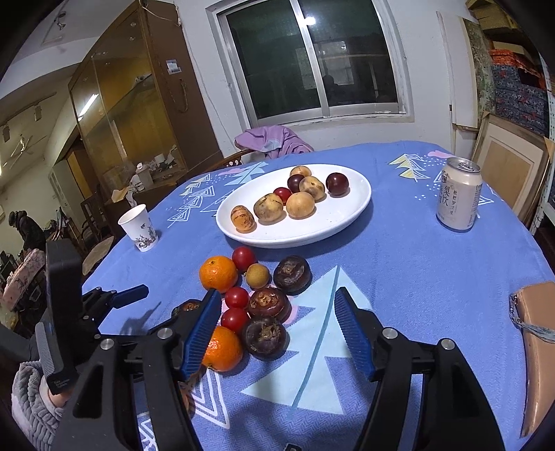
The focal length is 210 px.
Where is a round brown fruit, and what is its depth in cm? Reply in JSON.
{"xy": [299, 205], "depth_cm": 31.5}
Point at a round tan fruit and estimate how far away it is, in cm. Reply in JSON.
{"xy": [241, 218], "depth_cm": 31.1}
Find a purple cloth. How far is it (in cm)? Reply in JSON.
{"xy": [278, 141], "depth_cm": 106.7}
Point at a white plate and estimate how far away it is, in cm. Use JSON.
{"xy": [334, 213], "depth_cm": 31.5}
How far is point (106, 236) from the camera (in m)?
1.53
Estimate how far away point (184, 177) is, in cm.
113.8
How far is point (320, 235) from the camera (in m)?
0.25
